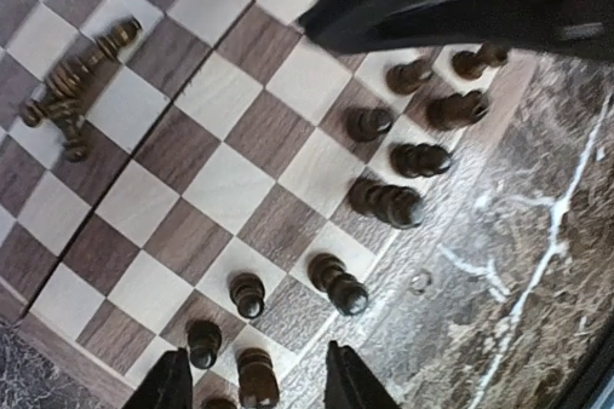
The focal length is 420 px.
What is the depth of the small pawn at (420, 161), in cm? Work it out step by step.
Physical span: about 1.3 cm
Opposite edges: (420, 144), (420, 176)
Span in the image = 176 - 144 = 32 px
Distance = focal length * physical span / span in the image = 420 * 1.3 / 32 = 17.1 cm
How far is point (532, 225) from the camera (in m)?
0.21
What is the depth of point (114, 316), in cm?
17.8
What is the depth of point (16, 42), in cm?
18.3
